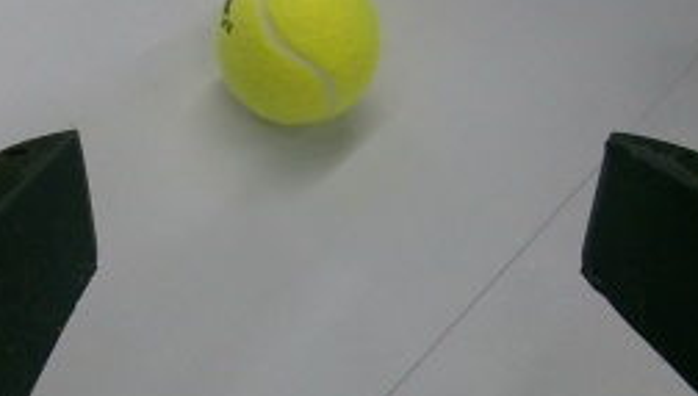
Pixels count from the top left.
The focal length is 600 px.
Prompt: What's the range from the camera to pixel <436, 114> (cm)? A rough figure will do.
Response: Maybe 29 cm.

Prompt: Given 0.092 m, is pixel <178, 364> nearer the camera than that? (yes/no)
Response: no

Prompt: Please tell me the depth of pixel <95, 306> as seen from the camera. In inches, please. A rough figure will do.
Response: I'd estimate 8 in.

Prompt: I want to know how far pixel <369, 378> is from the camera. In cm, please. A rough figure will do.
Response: 21 cm from the camera.

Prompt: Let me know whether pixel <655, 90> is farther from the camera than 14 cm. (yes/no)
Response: yes

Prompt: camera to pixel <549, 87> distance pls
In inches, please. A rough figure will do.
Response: It's 12 in away.

